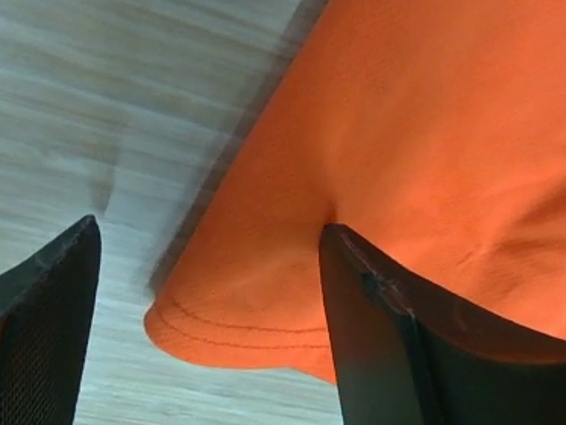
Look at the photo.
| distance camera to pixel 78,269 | 5 inches |
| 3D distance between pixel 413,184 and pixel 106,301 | 4 inches |
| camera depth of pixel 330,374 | 8 inches |
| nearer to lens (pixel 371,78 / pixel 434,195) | Pixel 371,78 |
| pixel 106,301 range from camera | 7 inches |
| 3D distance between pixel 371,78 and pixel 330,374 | 4 inches |
